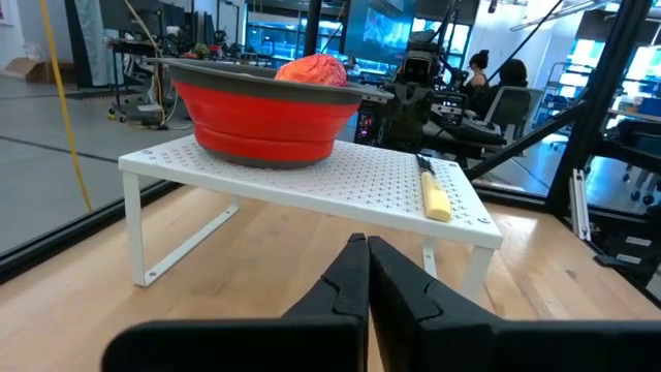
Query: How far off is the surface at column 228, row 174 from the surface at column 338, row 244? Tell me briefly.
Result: Somewhere around 23.0 cm.
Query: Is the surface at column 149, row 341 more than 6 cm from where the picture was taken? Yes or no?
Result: no
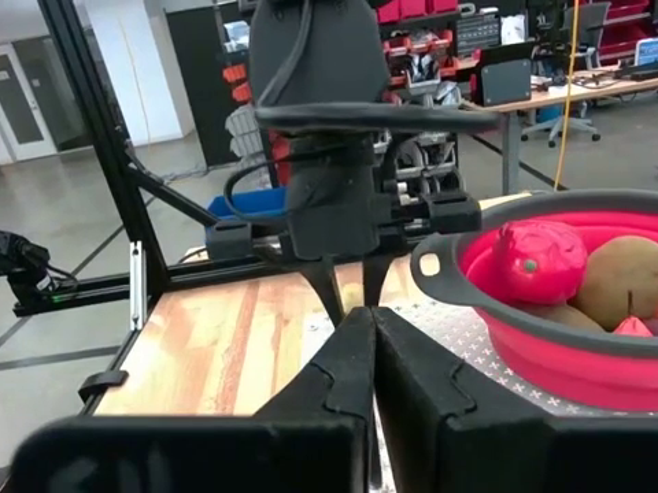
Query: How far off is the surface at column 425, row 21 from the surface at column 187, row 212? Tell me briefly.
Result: Somewhere around 185.4 cm.
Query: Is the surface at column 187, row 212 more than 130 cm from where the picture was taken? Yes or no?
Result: no
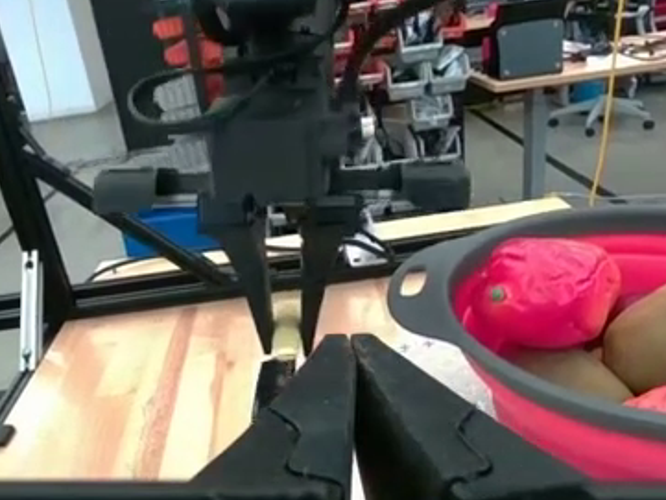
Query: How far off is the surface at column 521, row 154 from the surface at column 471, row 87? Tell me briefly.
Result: Somewhere around 147.2 cm.
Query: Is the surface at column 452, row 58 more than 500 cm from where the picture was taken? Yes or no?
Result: no
